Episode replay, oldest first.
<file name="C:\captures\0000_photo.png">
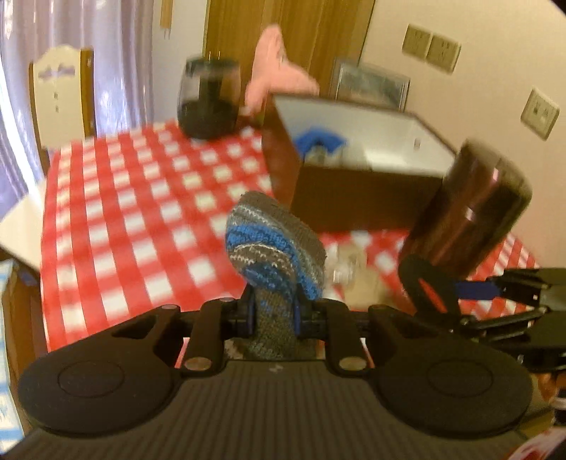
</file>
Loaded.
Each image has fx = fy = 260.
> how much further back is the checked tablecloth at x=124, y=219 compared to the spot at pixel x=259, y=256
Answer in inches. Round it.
7 inches
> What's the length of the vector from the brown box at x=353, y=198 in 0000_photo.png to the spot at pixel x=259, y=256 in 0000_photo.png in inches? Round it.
8 inches
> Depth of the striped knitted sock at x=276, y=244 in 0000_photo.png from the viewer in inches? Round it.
6 inches
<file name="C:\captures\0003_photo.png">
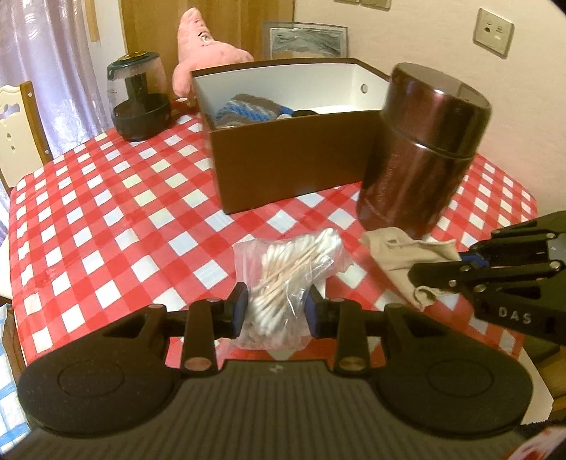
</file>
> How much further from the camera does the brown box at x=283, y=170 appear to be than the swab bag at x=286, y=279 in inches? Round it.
6 inches
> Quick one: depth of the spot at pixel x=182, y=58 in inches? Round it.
18 inches
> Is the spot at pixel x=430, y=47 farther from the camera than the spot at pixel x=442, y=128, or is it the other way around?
the spot at pixel x=430, y=47
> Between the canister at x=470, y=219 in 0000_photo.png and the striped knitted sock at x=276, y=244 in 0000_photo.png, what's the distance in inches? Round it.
9 inches
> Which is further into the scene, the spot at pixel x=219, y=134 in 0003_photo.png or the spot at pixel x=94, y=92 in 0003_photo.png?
the spot at pixel x=94, y=92 in 0003_photo.png
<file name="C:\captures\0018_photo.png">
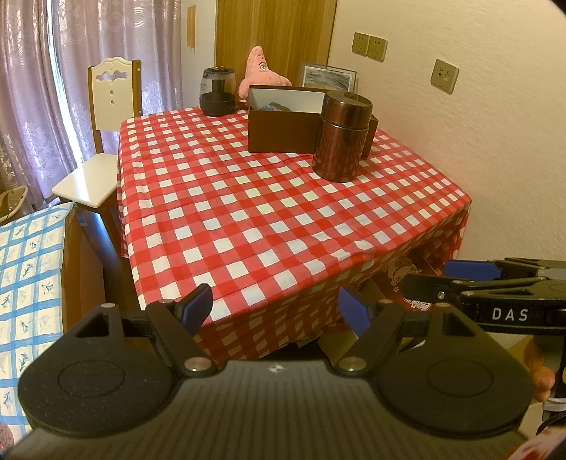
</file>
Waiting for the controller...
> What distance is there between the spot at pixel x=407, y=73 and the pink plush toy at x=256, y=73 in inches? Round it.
21 inches
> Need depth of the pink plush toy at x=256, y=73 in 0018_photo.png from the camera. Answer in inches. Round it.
33 inches
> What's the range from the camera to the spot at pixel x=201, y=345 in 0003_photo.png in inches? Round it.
3 inches
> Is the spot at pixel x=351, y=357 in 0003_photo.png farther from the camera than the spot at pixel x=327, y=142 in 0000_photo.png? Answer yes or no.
no
